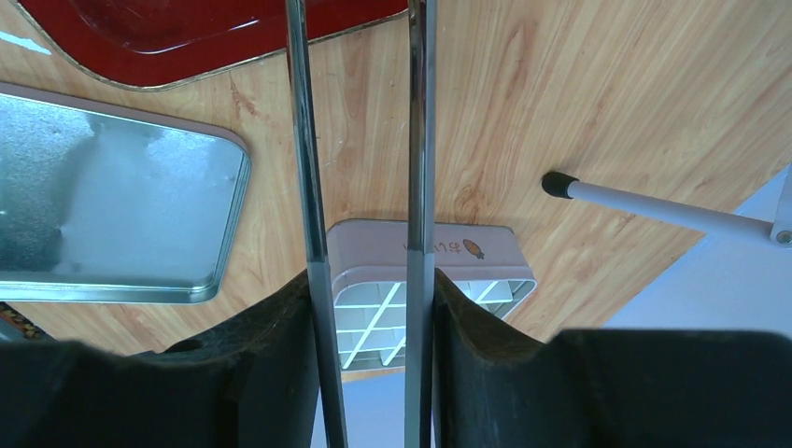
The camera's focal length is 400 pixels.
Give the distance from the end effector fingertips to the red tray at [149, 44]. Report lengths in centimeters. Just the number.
15.0
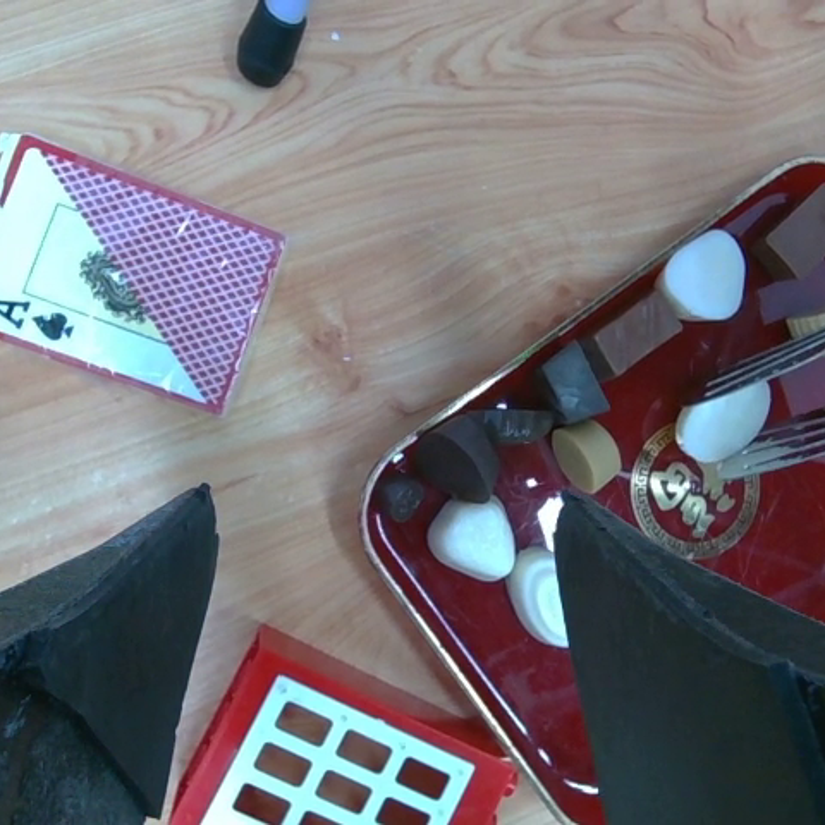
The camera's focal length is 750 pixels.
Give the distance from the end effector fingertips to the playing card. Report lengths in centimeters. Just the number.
14.0
